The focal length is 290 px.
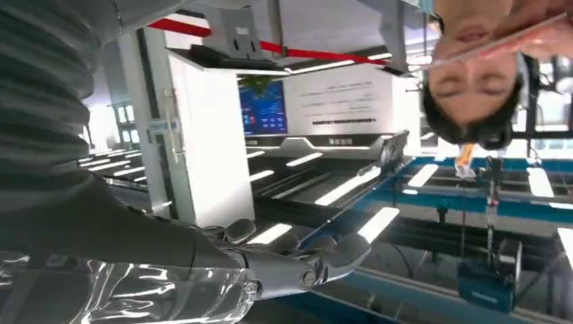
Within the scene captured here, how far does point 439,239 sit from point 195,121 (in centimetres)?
290.0

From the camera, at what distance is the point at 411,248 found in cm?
298.3

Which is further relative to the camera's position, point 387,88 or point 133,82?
point 387,88

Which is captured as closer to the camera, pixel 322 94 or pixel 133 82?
pixel 133 82

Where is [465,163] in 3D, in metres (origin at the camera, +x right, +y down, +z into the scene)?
(0.997, -0.003, 1.624)

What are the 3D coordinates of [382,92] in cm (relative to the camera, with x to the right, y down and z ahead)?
(218.4, -165.8, 670.1)

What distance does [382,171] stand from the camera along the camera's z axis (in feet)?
15.591

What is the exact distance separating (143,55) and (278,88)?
4.762 metres

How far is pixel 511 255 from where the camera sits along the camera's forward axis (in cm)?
156.4

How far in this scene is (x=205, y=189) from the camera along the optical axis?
11.007 ft

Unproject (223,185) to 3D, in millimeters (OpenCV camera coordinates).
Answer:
(-769, 263, 3539)

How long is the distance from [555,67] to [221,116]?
116.51 inches

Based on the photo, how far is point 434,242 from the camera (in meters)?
2.985

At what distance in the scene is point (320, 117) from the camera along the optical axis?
7.522 meters

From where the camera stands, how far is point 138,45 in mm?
3376

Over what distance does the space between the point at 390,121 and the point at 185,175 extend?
199.50 inches

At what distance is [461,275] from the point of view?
1.694m

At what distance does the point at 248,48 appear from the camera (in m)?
1.277

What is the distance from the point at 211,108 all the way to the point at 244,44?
7.400 ft

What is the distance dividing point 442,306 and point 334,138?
5706 millimetres
